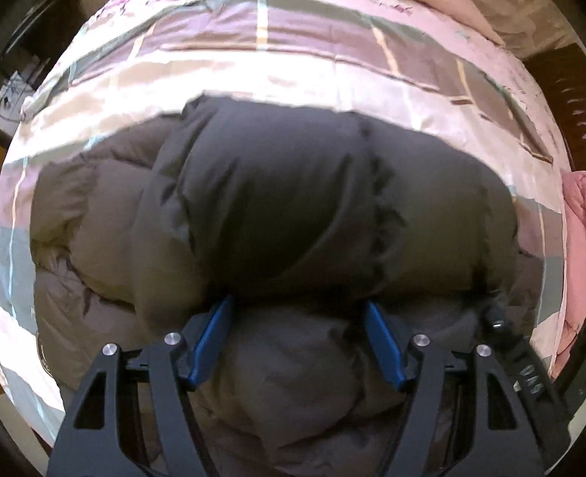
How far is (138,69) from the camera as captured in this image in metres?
0.193

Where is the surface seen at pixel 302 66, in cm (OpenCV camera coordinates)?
(1.1, -21.5, 23.1)

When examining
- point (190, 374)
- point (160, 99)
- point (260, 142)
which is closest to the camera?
point (190, 374)

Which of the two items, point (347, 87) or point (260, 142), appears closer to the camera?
point (260, 142)

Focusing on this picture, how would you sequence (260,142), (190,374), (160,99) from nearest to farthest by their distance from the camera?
(190,374)
(260,142)
(160,99)

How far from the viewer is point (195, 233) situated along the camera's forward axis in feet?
0.292

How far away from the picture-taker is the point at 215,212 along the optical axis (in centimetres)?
8.4

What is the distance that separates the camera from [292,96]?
0.730 feet

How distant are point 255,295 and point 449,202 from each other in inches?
3.93

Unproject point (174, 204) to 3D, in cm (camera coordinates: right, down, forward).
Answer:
(-5.1, -1.4, 9.0)

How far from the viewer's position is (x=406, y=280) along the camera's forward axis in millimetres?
95

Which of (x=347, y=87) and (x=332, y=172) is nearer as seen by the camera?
(x=332, y=172)

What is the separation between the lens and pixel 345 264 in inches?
3.67

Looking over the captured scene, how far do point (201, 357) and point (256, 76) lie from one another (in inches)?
10.77

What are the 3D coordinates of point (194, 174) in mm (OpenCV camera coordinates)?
(-39, -25, 83)

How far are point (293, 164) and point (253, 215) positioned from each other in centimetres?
2.4

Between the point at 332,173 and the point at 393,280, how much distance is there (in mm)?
53

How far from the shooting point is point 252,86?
0.215 metres

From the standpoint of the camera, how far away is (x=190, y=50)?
207 millimetres

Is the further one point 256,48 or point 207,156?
point 256,48

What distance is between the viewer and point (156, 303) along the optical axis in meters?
0.089

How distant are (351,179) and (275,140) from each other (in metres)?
0.033
